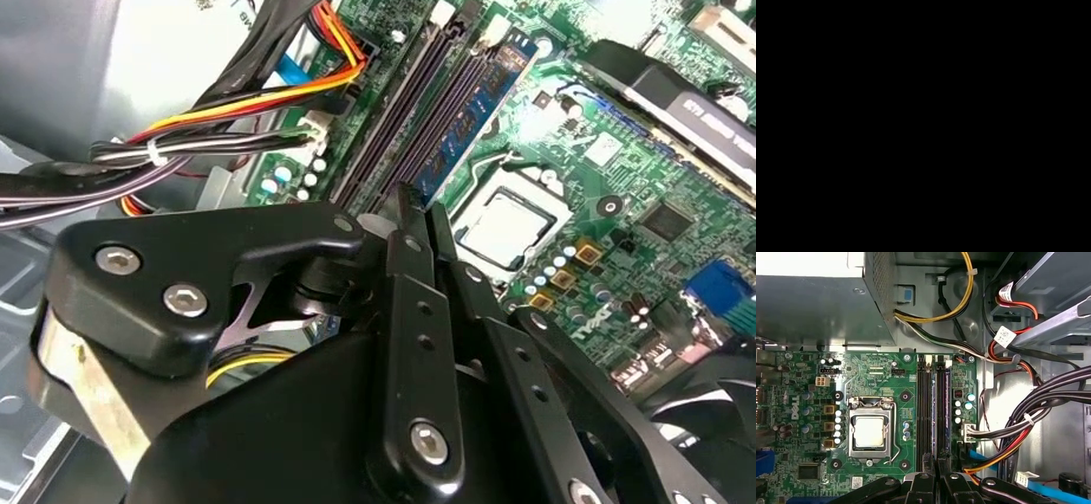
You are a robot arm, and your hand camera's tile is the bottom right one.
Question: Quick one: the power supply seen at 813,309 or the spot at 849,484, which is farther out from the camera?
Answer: The spot at 849,484.

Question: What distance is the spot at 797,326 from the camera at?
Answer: About 172 mm.

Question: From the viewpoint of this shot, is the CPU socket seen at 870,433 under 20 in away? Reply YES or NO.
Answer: YES.

